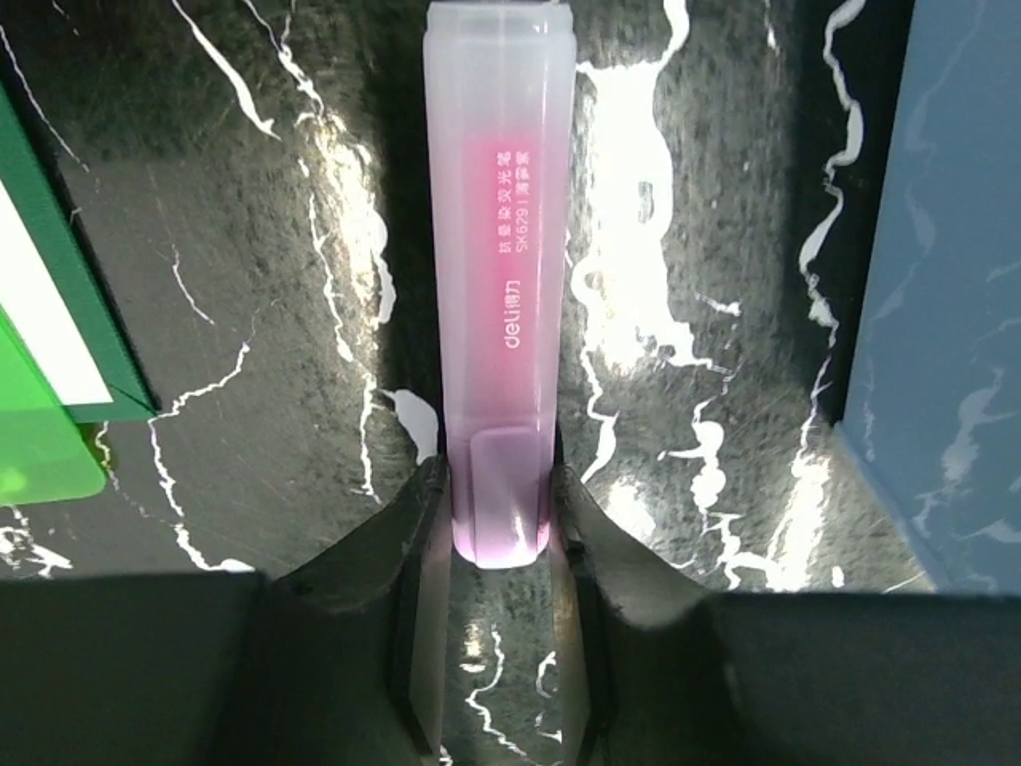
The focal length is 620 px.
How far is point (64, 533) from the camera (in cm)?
15.7
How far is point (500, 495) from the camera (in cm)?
13.4
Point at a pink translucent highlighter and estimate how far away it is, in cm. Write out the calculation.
Position in the image: (496, 240)
Endpoints: (437, 284), (562, 284)
Apparent span = 562 - 437 = 125 px
True span ≈ 2.2 cm
Depth = focal length × true span / apparent span = 620 × 2.2 / 125 = 10.9 cm
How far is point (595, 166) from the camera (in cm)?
11.4
